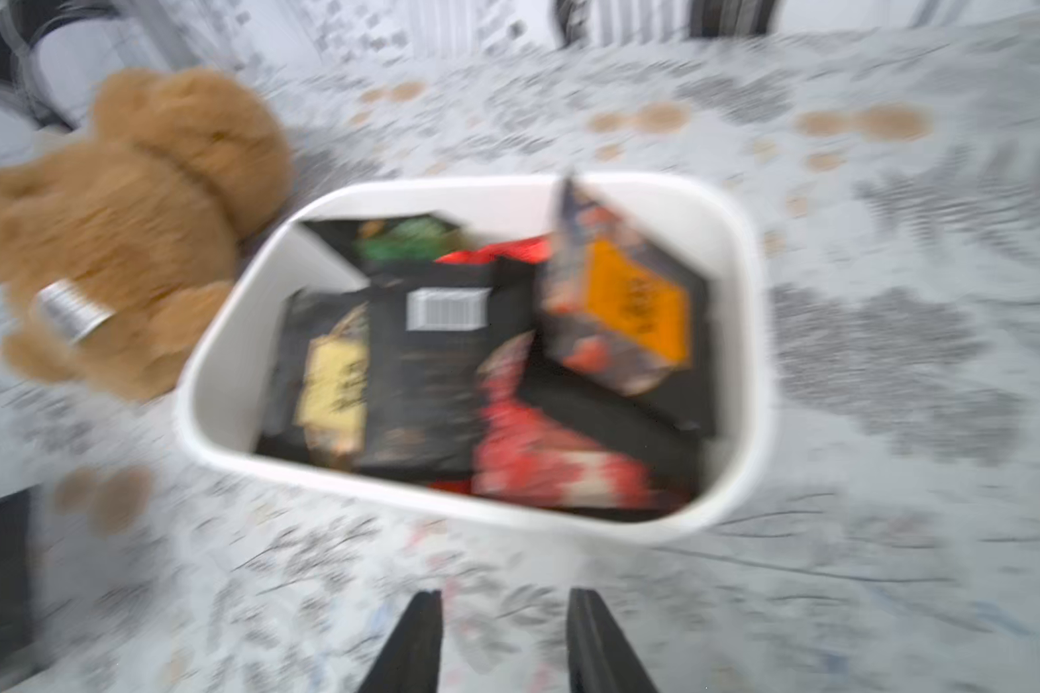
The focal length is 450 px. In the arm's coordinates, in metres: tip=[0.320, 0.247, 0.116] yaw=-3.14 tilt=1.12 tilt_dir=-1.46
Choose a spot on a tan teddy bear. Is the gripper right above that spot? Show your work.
Tan teddy bear: pixel (106, 232)
Where the gripper would land: (560, 663)
Gap right in the picture ≈ -0.208 m
Gap up in the picture ≈ 0.163 m
Picture right, in the arm's axes = (cos(yaw), sin(yaw)) = (cos(-3.14), sin(-3.14)) = (-1.000, -0.002)
Picture up, in the arm's axes = (-sin(yaw), cos(yaw)) = (0.002, -1.000)
Move = gap right × picture right + gap up × picture up = -0.208 × (-1.000, -0.002) + 0.163 × (0.002, -1.000) = (0.208, -0.163) m
New position = tip + move = (0.320, 0.247) + (0.208, -0.163) = (0.528, 0.084) m
Length of the move = √(0.208² + (-0.163)²) = 0.264 m
Lined up (within 0.02 m)? 0.264 ≥ 0.02, so no
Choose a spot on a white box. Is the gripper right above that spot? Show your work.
White box: pixel (693, 218)
Where the gripper would land: (560, 663)
Gap right in the picture ≈ 0.078 m
Gap up in the picture ≈ 0.158 m
Picture right, in the arm's axes = (cos(yaw), sin(yaw)) = (cos(-3.14), sin(-3.14)) = (-1.000, -0.002)
Picture up, in the arm's axes = (-sin(yaw), cos(yaw)) = (0.002, -1.000)
Move = gap right × picture right + gap up × picture up = 0.078 × (-1.000, -0.002) + 0.158 × (0.002, -1.000) = (-0.078, -0.158) m
New position = tip + move = (0.320, 0.247) + (-0.078, -0.158) = (0.242, 0.089) m
Length of the move = √((-0.078)² + (-0.158)²) = 0.176 m
Lined up (within 0.02 m)? 0.176 ≥ 0.02, so no
